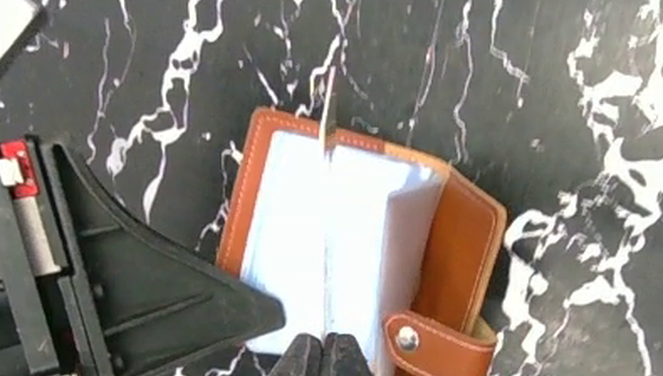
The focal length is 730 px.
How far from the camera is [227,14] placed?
35.9 centimetres

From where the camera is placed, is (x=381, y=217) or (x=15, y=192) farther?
(x=381, y=217)

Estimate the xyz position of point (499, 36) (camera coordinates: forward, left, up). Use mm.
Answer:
(306, -70, 62)

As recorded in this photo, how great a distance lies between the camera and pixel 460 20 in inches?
12.31

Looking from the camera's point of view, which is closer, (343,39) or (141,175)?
(343,39)

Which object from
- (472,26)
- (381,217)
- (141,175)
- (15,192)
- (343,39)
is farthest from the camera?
(141,175)

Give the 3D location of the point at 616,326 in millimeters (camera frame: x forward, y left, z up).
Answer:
(293, -119, -57)

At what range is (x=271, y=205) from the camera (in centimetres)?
31.4

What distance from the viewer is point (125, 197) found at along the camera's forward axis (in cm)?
39.2

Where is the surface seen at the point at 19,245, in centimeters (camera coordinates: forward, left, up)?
(25.7, 10.9, -2.1)

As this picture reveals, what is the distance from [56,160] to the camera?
0.888 ft

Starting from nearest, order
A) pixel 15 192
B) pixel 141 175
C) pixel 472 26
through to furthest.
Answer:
pixel 15 192 < pixel 472 26 < pixel 141 175

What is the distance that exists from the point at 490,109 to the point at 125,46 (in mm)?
192

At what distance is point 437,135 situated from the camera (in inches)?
12.60

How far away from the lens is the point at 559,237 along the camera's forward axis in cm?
30.1

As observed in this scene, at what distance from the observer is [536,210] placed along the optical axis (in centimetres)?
30.4

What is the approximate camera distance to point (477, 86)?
0.311 meters

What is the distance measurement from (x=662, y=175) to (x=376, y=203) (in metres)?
0.113

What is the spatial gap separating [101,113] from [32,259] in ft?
0.481

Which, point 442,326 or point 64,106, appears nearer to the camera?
point 442,326

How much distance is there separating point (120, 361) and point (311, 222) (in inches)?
3.78

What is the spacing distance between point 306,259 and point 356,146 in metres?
0.054

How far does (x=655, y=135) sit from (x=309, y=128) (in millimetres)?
140
